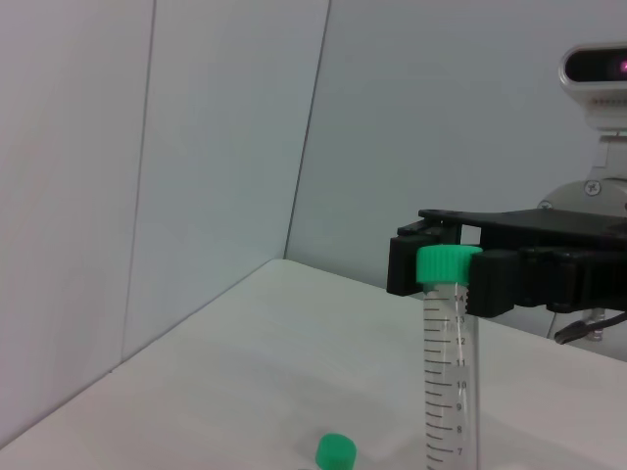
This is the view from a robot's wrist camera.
Which one is closer to the lens, the surface at <17, 99> or the surface at <359, 397>, in this image? Answer in JSON.
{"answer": "surface at <17, 99>"}
In this picture, how far from the camera is the surface at <223, 446>? [centimetres] A rough figure will do. Answer in JSON.
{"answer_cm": 48}
How far back from the lens is the surface at <46, 403>? [centimetres] A rough figure will do. Answer in JSON.
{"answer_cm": 47}
How far is the surface at <359, 397> to the surface at <223, 446>? [centimetres] A rough figure will do. Answer in JSON.
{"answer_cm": 16}
